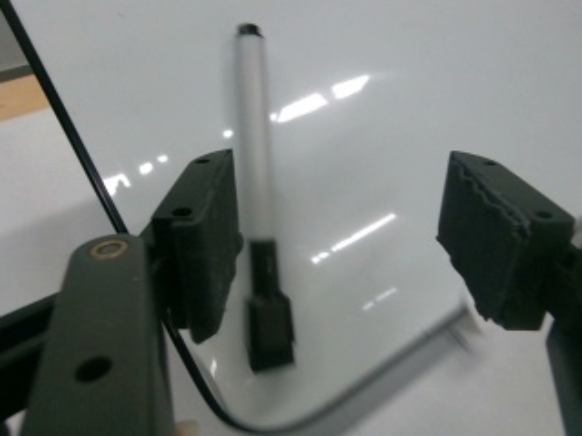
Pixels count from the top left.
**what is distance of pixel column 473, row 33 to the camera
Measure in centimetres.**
About 18.3 centimetres.

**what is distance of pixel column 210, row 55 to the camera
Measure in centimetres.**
About 14.3 centimetres.

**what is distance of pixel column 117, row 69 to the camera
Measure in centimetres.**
About 13.3 centimetres.

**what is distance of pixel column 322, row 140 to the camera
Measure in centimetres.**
About 15.4 centimetres.

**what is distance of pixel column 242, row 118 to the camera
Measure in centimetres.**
About 14.5 centimetres.

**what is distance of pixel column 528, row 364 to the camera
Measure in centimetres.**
About 18.6 centimetres.

